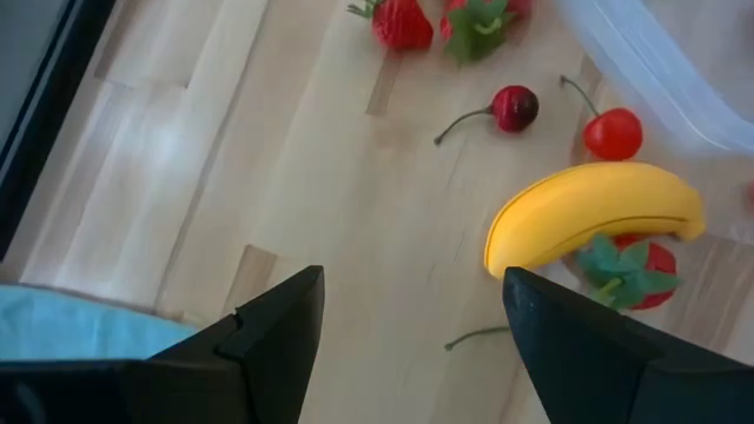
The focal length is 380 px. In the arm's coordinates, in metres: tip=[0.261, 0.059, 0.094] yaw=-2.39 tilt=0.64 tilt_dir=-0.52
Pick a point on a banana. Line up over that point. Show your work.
Banana: pixel (610, 198)
Going straight down, the gripper lands at: (439, 296)
Error right in the image ≈ 0.076 m
Error up in the image ≈ 0.037 m
Image right, in the arm's axes = (cos(yaw), sin(yaw)) = (cos(-2.39), sin(-2.39)) = (-0.731, -0.683)
Image up, in the arm's axes = (-sin(yaw), cos(yaw)) = (0.683, -0.731)
Move = error right × image right + error up × image up = 0.076 × (-0.731, -0.683) + 0.037 × (0.683, -0.731) = (-0.030, -0.079) m
New position = tip + move = (0.261, 0.059) + (-0.030, -0.079) = (0.231, -0.020) m
Length of the move = √((-0.030)² + (-0.079)²) = 0.085 m
Lined up before moving (within 0.02 m)? 0.085 ≥ 0.02, so no
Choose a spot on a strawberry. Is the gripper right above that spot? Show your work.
Strawberry: pixel (627, 265)
Going straight down, the gripper lands at: (439, 296)
Error right in the image ≈ 0.080 m
Error up in the image ≈ 0.009 m
Image right, in the arm's axes = (cos(yaw), sin(yaw)) = (cos(-2.39), sin(-2.39)) = (-0.731, -0.683)
Image up, in the arm's axes = (-sin(yaw), cos(yaw)) = (0.683, -0.731)
Move = error right × image right + error up × image up = 0.080 × (-0.731, -0.683) + 0.009 × (0.683, -0.731) = (-0.052, -0.061) m
New position = tip + move = (0.261, 0.059) + (-0.052, -0.061) = (0.209, -0.002) m
Length of the move = √((-0.052)² + (-0.061)²) = 0.080 m
Lined up (within 0.02 m)? 0.080 ≥ 0.02, so no
